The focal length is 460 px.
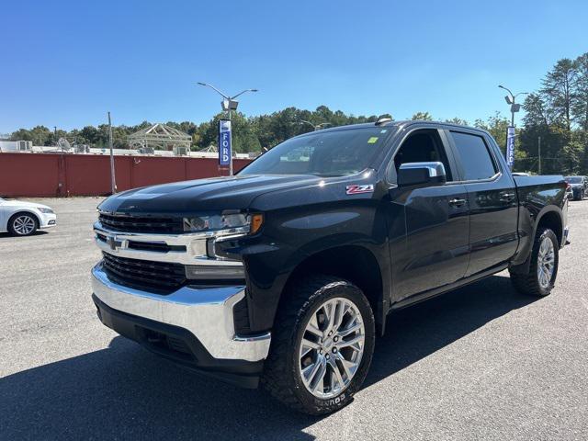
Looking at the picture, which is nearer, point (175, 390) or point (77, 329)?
point (175, 390)

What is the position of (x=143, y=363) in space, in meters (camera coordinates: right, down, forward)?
(-1.23, 1.17, 3.77)

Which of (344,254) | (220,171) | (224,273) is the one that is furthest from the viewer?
(220,171)

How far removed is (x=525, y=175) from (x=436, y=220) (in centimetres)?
239

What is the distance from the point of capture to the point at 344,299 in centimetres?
299

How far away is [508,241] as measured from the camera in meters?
4.74

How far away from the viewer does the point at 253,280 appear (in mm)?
2533

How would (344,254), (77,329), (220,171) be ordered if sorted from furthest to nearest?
(220,171) > (77,329) > (344,254)

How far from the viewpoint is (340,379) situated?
3014mm

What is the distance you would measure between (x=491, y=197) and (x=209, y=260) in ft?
10.0

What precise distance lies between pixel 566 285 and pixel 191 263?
224 inches

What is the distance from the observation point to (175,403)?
3.11 meters

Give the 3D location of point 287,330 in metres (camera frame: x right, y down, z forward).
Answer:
(-0.04, 0.64, 2.68)

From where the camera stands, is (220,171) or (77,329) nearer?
(77,329)

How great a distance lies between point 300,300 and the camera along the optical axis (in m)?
2.75

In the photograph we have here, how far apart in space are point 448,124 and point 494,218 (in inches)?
39.8

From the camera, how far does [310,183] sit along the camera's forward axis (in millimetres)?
2990

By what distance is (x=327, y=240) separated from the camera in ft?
9.48

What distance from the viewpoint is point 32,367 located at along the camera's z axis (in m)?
3.69

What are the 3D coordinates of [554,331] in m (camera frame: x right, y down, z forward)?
(2.52, 1.07, 4.47)

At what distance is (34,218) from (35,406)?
10.3 metres

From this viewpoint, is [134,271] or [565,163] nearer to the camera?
[134,271]

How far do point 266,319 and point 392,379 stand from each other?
4.52 ft
